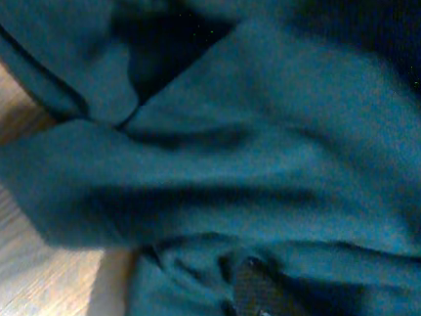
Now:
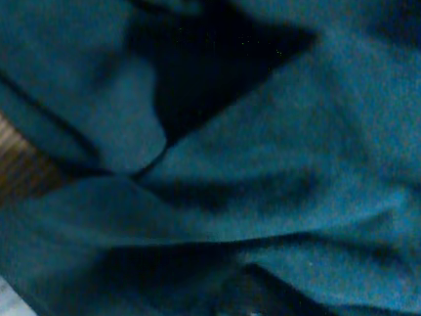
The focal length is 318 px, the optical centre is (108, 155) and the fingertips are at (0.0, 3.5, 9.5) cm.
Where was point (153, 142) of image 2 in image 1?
[128, 102]
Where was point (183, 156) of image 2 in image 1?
[150, 111]
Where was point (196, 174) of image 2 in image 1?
[160, 125]
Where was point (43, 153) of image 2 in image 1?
[47, 110]
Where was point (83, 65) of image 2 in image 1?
[79, 43]
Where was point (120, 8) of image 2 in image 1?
[107, 5]
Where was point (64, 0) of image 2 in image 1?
out of view
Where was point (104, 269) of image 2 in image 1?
[86, 194]
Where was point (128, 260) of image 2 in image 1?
[105, 188]
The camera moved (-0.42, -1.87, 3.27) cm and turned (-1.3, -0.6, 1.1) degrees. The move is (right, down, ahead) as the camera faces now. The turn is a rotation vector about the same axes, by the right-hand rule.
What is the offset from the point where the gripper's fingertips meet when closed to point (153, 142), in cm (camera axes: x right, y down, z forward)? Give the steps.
Same point in image 1: (128, 102)
Lens distortion: small
Corrected for the turn = (128, 102) rotated by (1.3, 0.6, -1.1) degrees = (130, 94)
Shift in y = 94 - 142 = -48 px
Pixels from centre = 94 - 155 = -61 px
Depth = (focal length * move down - pixels from centre * move ahead) / shift = (318 * (-1.87) - (-61) * 3.27) / (-48) = (-594.66 - (-199.47)) / (-48) = -395.19 / (-48) = 8.2 cm
Right of the camera = (x - centre x) * depth / focal length = (153 - 108) * 8.2 / 318 = 1.2 cm
Down from the camera = (y - centre y) * depth / focal length = (142 - 155) * 8.2 / 318 = -0.3 cm
Offset = (right, down, depth) - fingertips = (1.2, -0.3, 8.2) - (0.0, 3.5, 9.5) = (1.2, -3.8, -1.3) cm
Between the fingers? no
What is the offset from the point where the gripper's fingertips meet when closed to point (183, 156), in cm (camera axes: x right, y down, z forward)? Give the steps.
Same point in image 1: (150, 111)
Lens distortion: small
Corrected for the turn = (150, 111) rotated by (1.3, 0.6, -1.1) degrees = (153, 103)
Shift in y = 103 - 156 = -53 px
Pixels from centre = 103 - 155 = -52 px
Depth = (focal length * move down - pixels from centre * move ahead) / shift = (318 * (-1.87) - (-52) * 3.27) / (-53) = (-594.66 - (-170.04)) / (-53) = -424.62 / (-53) = 8.0 cm
Right of the camera = (x - centre x) * depth / focal length = (183 - 108) * 8.0 / 318 = 1.9 cm
Down from the camera = (y - centre y) * depth / focal length = (156 - 155) * 8.0 / 318 = 0.0 cm
Offset = (right, down, depth) - fingertips = (1.9, 0.0, 8.0) - (0.0, 3.5, 9.5) = (1.9, -3.5, -1.5) cm
Between the fingers? no
